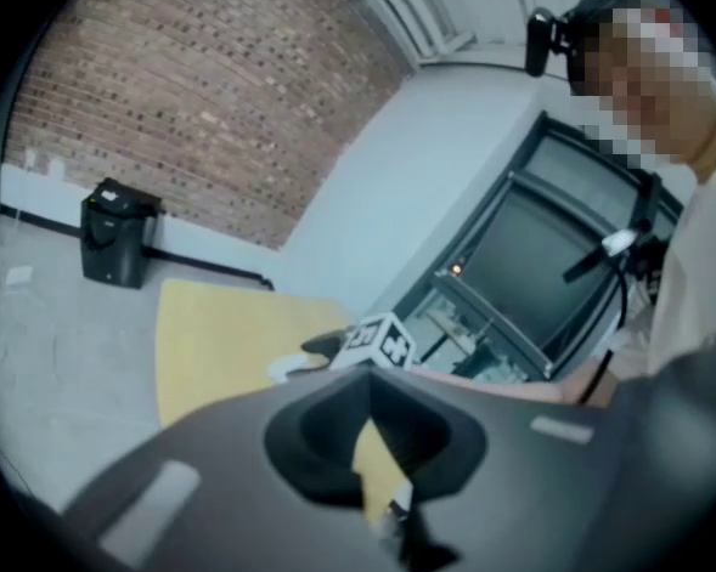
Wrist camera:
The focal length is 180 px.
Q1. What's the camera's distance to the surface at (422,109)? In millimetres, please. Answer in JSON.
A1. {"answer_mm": 956}

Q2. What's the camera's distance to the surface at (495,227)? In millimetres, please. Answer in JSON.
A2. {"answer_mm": 1013}

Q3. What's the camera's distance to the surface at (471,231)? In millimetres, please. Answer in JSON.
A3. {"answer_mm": 952}

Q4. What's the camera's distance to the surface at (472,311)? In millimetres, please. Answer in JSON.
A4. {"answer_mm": 921}

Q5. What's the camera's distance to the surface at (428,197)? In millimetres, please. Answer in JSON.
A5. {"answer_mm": 865}

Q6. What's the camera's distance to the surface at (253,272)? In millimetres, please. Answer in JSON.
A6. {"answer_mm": 1696}

